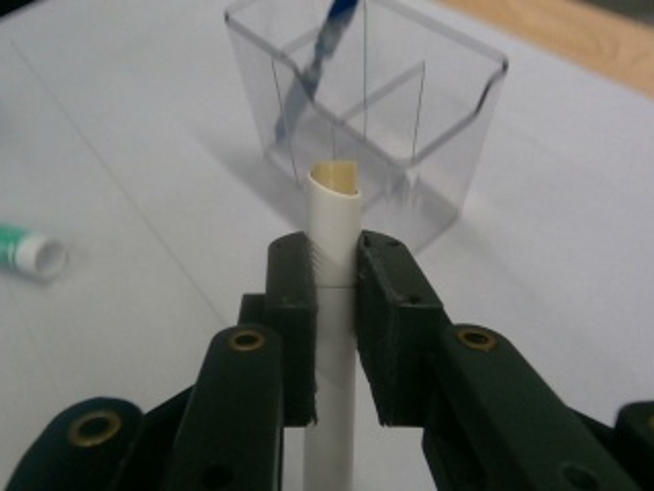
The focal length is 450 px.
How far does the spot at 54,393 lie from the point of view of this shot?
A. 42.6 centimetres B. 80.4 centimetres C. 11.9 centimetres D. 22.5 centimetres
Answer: D.
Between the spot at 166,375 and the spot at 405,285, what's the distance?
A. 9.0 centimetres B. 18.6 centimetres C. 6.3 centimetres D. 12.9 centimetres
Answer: B.
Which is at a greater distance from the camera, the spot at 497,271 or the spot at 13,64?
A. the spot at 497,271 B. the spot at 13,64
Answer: B.
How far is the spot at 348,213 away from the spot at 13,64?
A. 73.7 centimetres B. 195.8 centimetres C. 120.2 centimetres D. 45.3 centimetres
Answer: D.
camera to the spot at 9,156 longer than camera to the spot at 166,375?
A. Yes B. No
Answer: A.
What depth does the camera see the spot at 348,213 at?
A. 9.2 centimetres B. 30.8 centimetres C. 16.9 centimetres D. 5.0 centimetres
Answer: A.
